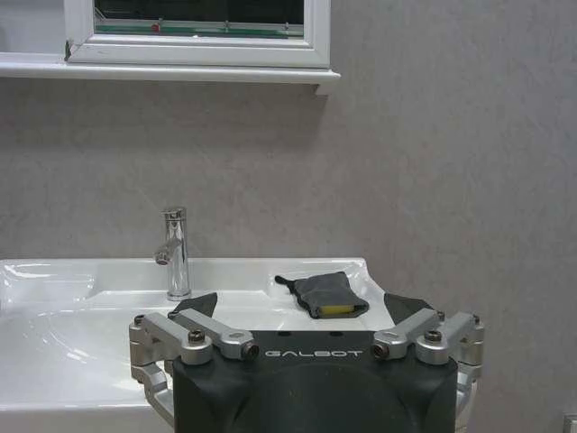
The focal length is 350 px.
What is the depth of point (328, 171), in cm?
79.7
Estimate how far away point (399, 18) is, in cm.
76.8
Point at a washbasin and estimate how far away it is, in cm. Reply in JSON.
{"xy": [67, 310], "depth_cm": 66.6}
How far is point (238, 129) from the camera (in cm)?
77.4
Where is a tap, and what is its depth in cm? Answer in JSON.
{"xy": [177, 284], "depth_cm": 72.1}
